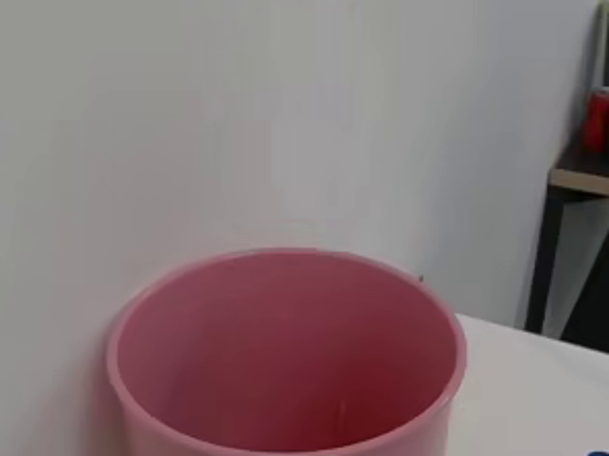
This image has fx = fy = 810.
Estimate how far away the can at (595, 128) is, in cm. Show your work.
Physical size ~ 11.3 cm
Edges: (589, 152), (606, 88)
Size in the image = sqrt((606 - 589)**2 + (152 - 88)**2) = 66 px
Distance from the camera = focal length * physical size / size in the image = 810 * 11.3 / 66 = 138.7 cm
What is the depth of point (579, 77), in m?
1.394
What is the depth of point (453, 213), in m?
0.903
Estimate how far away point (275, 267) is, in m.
0.456
